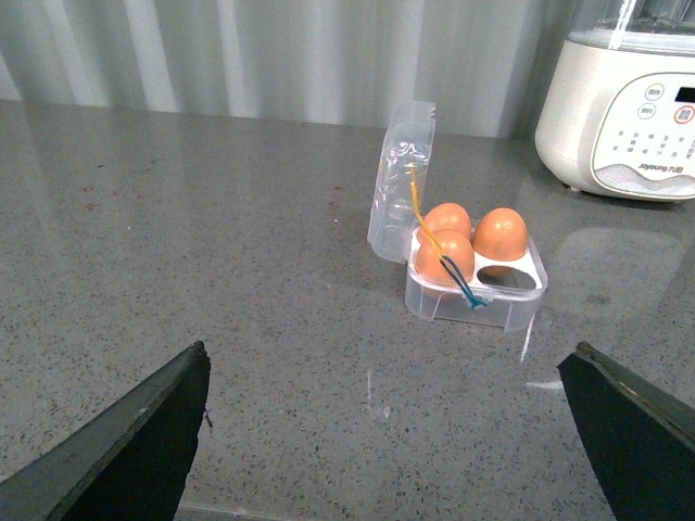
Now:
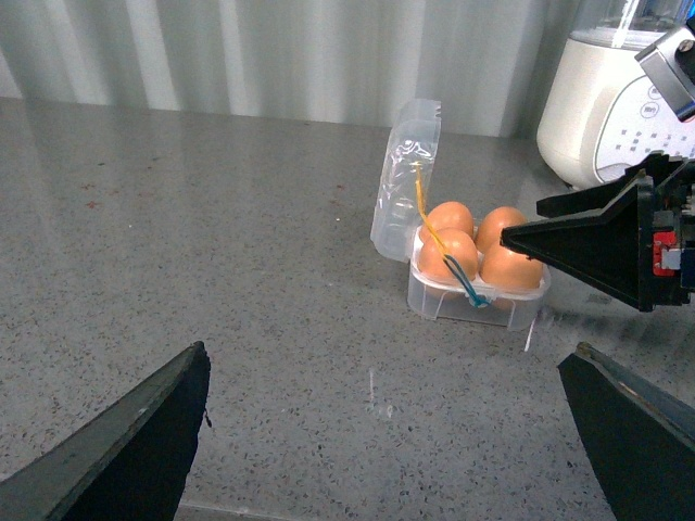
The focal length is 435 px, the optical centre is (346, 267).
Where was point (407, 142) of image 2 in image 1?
[402, 144]
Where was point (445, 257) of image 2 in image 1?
[442, 258]
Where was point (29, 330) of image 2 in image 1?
[28, 332]
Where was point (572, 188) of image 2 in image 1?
[570, 189]
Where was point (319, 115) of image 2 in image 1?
[318, 117]
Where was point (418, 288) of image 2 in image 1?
[416, 289]
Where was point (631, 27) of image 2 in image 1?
[628, 29]
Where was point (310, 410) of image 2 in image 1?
[307, 412]
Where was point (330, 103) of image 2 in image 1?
[329, 105]
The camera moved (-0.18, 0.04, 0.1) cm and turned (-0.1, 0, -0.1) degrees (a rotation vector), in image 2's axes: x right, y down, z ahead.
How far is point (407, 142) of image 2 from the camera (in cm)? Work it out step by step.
Match in image 1: (402, 144)
Lens distortion: small
With the camera's turn undone = (402, 144) rotated by (0.1, 0, 0.1) degrees = (402, 143)
Shift in x = 402 - 407 = -5 px, too small to triangulate
Depth by eye ~ 28.8 cm
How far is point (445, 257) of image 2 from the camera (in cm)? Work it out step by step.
Match in image 1: (442, 258)
Lens distortion: small
With the camera's turn undone = (442, 258) rotated by (0.1, 0, 0.1) degrees = (442, 257)
Shift in x = 442 - 445 = -3 px, too small to triangulate
Depth by eye ~ 29.5 cm
